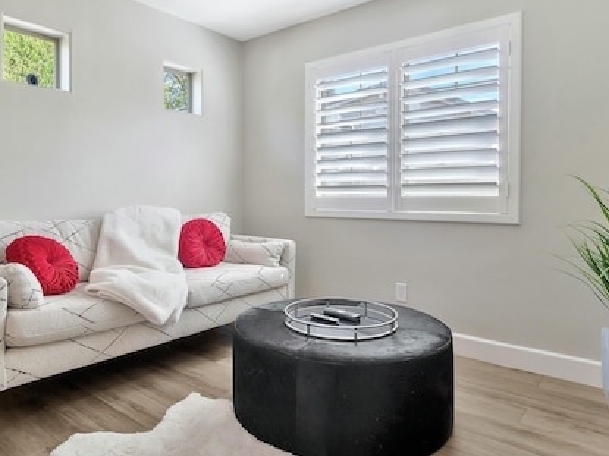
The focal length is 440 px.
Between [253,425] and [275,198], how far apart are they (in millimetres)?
2270

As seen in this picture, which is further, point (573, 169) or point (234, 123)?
point (234, 123)

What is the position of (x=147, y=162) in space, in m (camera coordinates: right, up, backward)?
(-1.21, 0.51, -3.23)

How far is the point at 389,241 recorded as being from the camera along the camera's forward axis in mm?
3195

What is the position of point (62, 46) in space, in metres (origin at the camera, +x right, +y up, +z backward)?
(-1.62, 1.22, -2.73)

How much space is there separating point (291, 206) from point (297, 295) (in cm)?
75

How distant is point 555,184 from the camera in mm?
2593

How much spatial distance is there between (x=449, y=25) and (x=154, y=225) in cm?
236

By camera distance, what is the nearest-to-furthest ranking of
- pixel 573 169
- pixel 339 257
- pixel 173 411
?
pixel 173 411 < pixel 573 169 < pixel 339 257

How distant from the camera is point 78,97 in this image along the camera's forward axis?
9.09 ft

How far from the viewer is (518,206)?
8.84 ft

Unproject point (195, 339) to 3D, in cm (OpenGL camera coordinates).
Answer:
(-79, -80, -313)

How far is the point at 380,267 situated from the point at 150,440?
77.6 inches

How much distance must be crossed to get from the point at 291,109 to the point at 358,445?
2.72m

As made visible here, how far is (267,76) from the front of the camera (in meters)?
3.81

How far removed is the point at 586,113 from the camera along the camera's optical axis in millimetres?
2488

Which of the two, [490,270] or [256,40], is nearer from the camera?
[490,270]

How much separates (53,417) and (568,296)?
275cm

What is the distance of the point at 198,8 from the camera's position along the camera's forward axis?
10.6 feet

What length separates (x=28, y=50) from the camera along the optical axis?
2.58 meters

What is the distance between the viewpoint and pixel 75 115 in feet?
9.07

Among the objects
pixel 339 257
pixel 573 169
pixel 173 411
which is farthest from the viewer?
pixel 339 257
